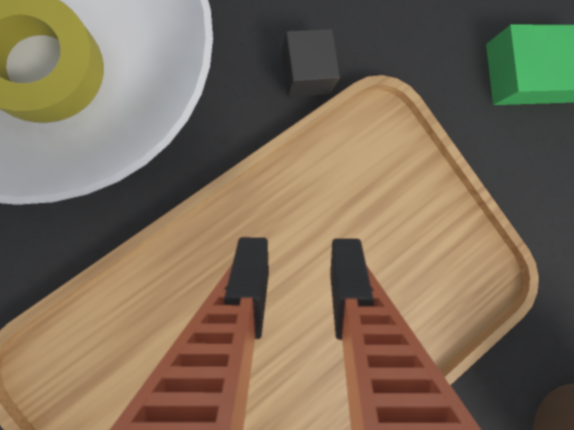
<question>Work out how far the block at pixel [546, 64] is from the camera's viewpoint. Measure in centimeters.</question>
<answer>It's roughly 21.8 cm from the lens.</answer>
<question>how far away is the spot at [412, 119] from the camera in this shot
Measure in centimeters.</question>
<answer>Its depth is about 22.8 cm.</answer>
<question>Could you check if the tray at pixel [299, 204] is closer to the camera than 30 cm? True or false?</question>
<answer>True.</answer>
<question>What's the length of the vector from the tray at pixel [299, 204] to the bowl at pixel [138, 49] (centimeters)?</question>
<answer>11.6 cm</answer>
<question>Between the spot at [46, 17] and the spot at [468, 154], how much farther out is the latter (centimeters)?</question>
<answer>Looks like 4.6 cm.</answer>
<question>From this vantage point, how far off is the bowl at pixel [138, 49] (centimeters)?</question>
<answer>About 21.1 cm.</answer>
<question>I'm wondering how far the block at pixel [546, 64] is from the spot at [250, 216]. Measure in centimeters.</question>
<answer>Approximately 18.8 cm.</answer>
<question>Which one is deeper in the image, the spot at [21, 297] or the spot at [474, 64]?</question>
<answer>My answer is the spot at [474, 64].</answer>
